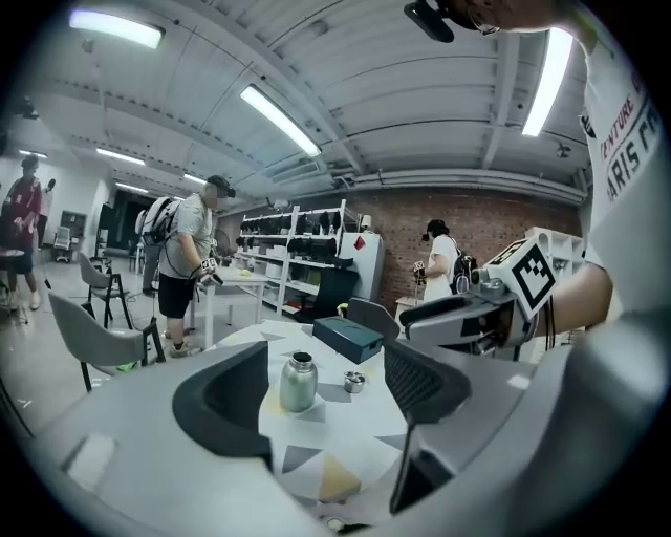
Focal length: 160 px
- Say the depth of pixel (306, 128). (in m)
- approximately 1.84 m
- dist pixel (367, 245) to the cup at (299, 383) in m?
- approximately 1.92 m
- Pixel (306, 128) from pixel (272, 297), distance in m?
- approximately 2.91 m
- Tell me the distance from the camera to the cup at (299, 383). (in m)
- approximately 0.25 m
- Judging from the image, how far is pixel (414, 171) from pixel (355, 219) in m?
- approximately 1.21 m
- Work out how far pixel (367, 181) is from pixel (323, 241). (in m)
- approximately 1.28 m
- Let me know the depth of pixel (323, 241). (in m)
- approximately 2.54 m
- Which is at a greater distance from the camera, pixel (272, 297) or pixel (367, 181)?
- pixel (272, 297)
